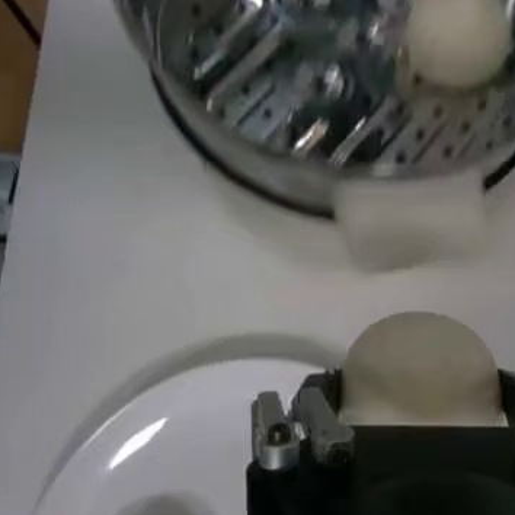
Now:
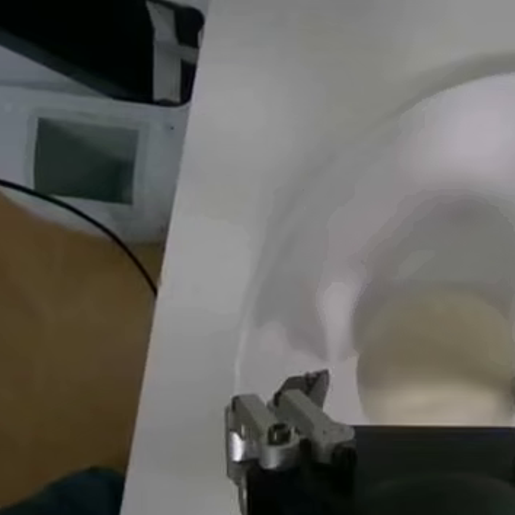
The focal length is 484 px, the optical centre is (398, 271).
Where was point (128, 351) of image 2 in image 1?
out of view
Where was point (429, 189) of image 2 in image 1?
[151, 448]
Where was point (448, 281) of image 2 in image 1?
[172, 506]
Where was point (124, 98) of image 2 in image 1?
out of view
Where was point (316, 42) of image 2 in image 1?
[70, 356]
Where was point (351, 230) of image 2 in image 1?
[96, 489]
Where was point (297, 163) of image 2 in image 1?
[60, 444]
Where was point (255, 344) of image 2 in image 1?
out of view
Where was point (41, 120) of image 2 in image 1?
out of view
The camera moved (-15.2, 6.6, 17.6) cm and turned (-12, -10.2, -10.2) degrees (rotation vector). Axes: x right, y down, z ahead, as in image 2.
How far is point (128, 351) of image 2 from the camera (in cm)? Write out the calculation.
Match in image 1: out of view, so can't triangulate
Depth ≈ 101.5 cm
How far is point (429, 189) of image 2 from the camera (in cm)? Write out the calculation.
Match in image 1: (151, 448)
Lens distortion: small
Without the rotation = (151, 448) rotated by (12, 10.2, 10.2) degrees = (244, 298)
Disparity in x = 244 − 429 = -185 px
Pixels from centre = 244 − 398 = -154 px
Depth = (focal length × move right − pixels from centre × move ahead) / disparity = (484 × (-15.2) − (-154) × 17.6) / (-185) = (-7356.8 − (-2710.4)) / (-185) = -4646.4 / (-185) = 25.1 cm
